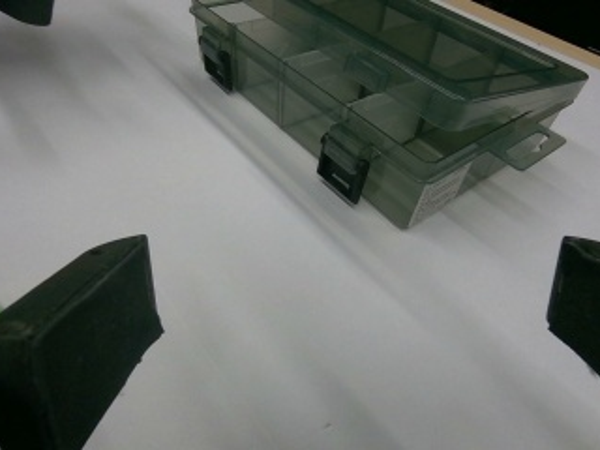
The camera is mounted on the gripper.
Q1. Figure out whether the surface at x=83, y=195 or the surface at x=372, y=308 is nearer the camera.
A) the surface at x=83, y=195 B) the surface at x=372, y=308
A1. B) the surface at x=372, y=308

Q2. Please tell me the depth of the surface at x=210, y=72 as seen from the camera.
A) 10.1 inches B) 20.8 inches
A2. A) 10.1 inches

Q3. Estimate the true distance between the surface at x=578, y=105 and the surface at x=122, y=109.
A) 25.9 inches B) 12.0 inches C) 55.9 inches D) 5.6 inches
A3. B) 12.0 inches

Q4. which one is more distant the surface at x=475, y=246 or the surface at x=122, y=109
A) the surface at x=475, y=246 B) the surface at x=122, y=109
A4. B) the surface at x=122, y=109

